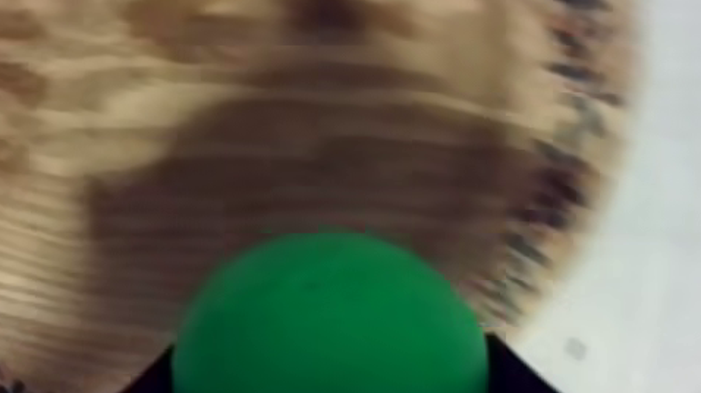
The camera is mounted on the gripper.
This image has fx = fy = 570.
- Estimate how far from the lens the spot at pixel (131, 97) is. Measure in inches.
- Approx. 6.5 inches.
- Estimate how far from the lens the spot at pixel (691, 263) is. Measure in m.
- Approx. 0.213 metres.
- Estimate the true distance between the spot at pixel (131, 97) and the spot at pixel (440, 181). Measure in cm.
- Approx. 10.2 centimetres.
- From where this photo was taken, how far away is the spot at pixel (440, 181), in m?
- Approx. 0.183 metres.
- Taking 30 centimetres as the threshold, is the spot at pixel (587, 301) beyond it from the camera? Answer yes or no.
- No.
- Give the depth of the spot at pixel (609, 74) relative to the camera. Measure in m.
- Approx. 0.174 metres.
